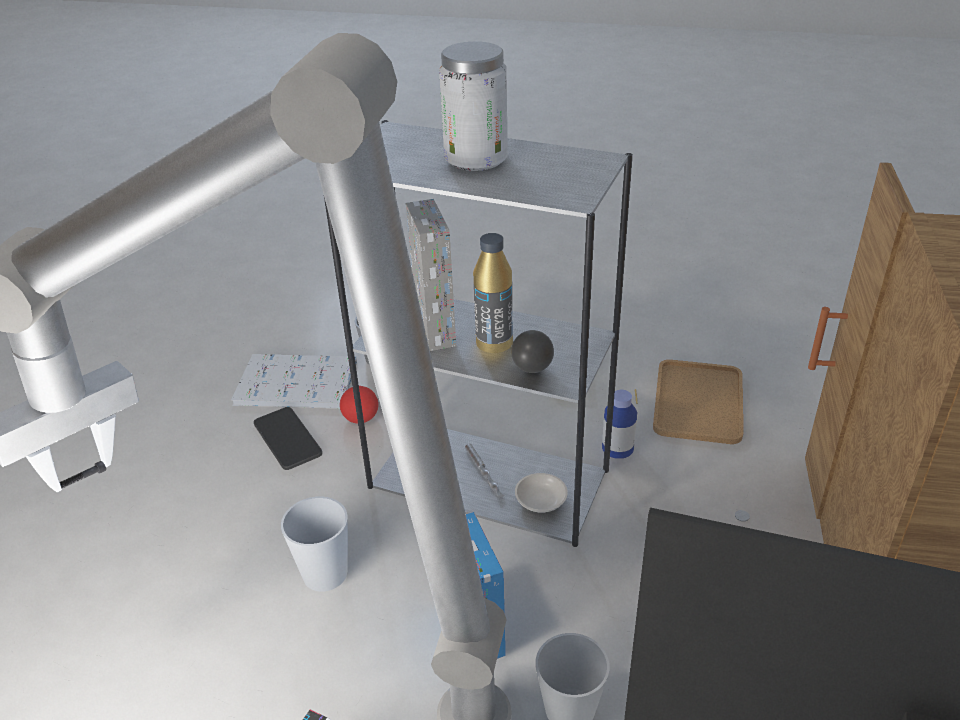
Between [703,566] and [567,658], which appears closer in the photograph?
[703,566]

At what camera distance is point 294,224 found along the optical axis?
211.9 cm

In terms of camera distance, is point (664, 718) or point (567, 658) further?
point (567, 658)

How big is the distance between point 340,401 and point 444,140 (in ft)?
1.919

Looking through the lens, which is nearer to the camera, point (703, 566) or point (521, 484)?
point (703, 566)

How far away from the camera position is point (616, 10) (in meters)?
3.210

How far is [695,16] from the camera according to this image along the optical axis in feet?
10.359

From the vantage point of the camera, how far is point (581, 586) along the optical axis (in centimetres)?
125.5

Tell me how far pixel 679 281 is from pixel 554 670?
3.253 ft

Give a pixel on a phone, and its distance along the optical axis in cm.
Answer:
[287,438], 150.8 cm

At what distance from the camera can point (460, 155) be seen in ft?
3.519

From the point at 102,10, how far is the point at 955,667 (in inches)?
148.87

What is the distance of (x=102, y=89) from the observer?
287.4 centimetres

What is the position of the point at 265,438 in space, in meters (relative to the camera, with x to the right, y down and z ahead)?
(-0.358, 0.131, 1.509)

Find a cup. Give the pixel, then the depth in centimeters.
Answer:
(571, 675), 111.5 centimeters

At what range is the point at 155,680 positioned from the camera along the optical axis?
1.158m

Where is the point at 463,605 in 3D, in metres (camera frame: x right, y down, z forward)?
(-0.017, 0.249, 0.918)

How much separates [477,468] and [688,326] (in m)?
0.558

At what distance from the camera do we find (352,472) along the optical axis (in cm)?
145.0
